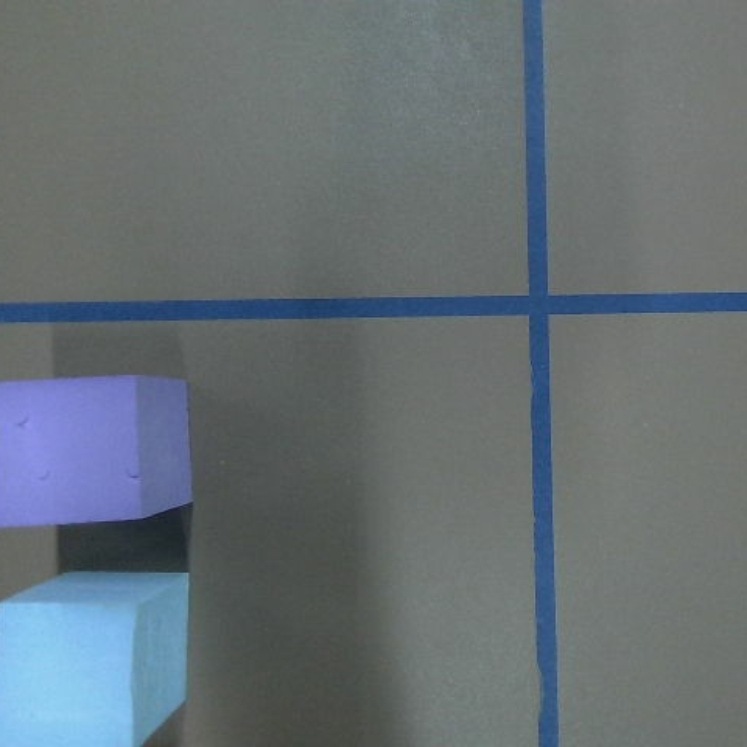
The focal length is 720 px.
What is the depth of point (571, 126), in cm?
37.8
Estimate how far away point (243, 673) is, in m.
0.36
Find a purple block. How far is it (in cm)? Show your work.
Position in the image: (86, 450)
Endpoints: (86, 379), (92, 520)
Size in pixels = √((92 - 86)² + (520 - 379)²) = 141 px
Actual size ≈ 5.9 cm
Depth = focal length · actual size / size in pixels = 720 · 5.9 / 141 = 30.1 cm
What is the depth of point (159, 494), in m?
0.32
